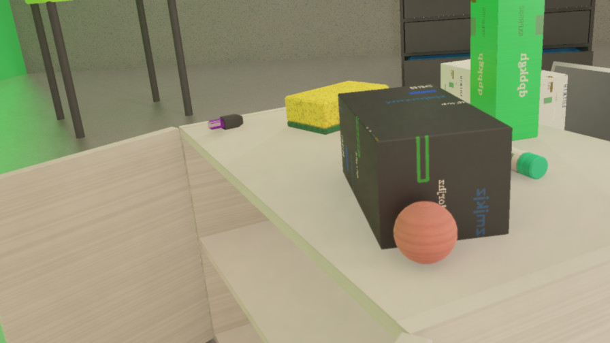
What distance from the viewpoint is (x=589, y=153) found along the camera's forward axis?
0.444 metres

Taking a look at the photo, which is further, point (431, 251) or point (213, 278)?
point (213, 278)

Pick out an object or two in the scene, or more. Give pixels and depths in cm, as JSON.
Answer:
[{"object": "box", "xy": [425, 158], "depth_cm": 30.6}, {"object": "ball", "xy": [425, 232], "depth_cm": 28.4}, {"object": "plug", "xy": [226, 122], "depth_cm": 61.1}]

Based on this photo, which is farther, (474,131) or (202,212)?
(202,212)

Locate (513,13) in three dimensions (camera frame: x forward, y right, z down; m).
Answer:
(0.455, 0.168, -0.127)

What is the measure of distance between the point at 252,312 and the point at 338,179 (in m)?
0.168

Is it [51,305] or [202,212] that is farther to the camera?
[202,212]

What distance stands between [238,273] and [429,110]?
1.040 feet

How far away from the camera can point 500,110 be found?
479 millimetres

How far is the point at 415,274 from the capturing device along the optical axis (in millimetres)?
292

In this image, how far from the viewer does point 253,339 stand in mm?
715

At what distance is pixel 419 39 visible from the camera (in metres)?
2.073

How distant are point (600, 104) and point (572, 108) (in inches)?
2.57

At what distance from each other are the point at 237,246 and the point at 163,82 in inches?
90.87

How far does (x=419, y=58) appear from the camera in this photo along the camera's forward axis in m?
2.240

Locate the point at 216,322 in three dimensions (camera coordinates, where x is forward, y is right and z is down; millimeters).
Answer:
(727, -113, 194)

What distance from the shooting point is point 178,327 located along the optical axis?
69.4cm

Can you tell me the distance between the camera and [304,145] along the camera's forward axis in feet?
1.746
